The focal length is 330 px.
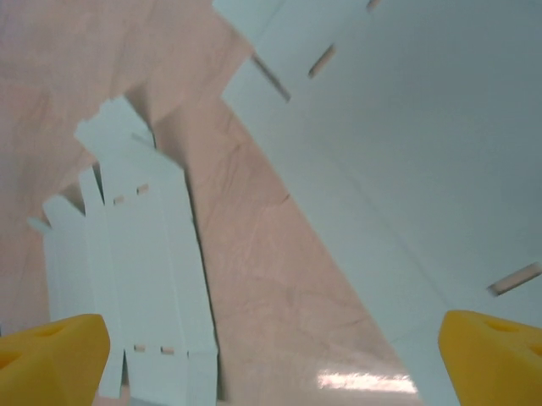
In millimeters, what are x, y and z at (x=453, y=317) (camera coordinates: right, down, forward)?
(49, 30, 87)

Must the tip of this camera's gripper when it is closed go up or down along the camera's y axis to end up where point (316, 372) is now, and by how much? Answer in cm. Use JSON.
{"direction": "down", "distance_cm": 6.6}

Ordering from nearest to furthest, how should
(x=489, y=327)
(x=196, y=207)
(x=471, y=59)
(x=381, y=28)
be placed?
1. (x=489, y=327)
2. (x=471, y=59)
3. (x=381, y=28)
4. (x=196, y=207)

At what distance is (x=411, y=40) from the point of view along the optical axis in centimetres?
16.2

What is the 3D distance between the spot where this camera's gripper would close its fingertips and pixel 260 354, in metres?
0.148

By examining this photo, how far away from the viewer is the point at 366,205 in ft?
0.581

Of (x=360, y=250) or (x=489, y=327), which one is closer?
(x=489, y=327)

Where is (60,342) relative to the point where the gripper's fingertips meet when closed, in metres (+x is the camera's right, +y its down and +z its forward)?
(-0.048, -0.004, -0.018)

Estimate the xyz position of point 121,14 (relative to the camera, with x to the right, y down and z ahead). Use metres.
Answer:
(-0.143, -0.186, 0.324)

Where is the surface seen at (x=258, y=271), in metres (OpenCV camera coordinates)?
(-0.006, 0.045, 0.224)

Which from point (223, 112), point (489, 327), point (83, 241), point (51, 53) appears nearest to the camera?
point (489, 327)

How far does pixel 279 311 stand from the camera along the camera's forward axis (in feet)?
0.703

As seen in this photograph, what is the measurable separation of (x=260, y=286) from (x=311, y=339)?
0.047m

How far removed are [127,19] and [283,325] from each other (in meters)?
0.312

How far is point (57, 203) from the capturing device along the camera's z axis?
387 mm

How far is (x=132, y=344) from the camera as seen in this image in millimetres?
322

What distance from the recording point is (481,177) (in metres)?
0.145

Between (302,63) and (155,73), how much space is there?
0.506ft

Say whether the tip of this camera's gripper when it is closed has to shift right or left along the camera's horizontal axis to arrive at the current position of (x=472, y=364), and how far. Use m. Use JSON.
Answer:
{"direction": "right", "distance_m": 0.048}

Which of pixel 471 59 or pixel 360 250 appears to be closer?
pixel 471 59

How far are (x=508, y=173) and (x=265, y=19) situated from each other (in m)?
0.167

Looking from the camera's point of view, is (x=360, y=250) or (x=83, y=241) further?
(x=83, y=241)

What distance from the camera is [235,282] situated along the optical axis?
23.7 centimetres

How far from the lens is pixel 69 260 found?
0.406 meters

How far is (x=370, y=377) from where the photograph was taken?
7.00 inches

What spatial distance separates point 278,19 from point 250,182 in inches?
4.14

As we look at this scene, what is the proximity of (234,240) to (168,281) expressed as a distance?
0.287 feet
